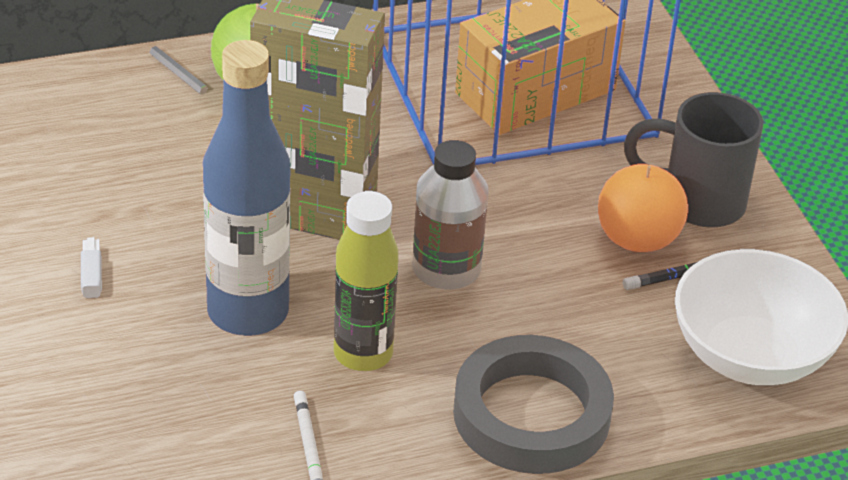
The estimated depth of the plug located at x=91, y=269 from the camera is 1.51 m.
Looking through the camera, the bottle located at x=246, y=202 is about 1.41 m away.
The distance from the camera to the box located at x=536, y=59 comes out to 1.64 m.
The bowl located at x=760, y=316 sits 1.52 m from the camera.
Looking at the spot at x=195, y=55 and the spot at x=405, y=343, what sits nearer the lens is the spot at x=405, y=343.
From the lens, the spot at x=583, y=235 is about 1.59 m away.
